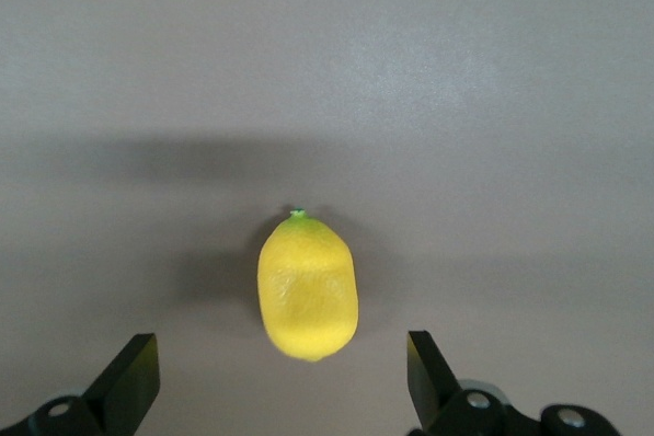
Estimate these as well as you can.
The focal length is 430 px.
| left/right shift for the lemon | right 1 cm |
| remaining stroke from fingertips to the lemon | 7 cm |
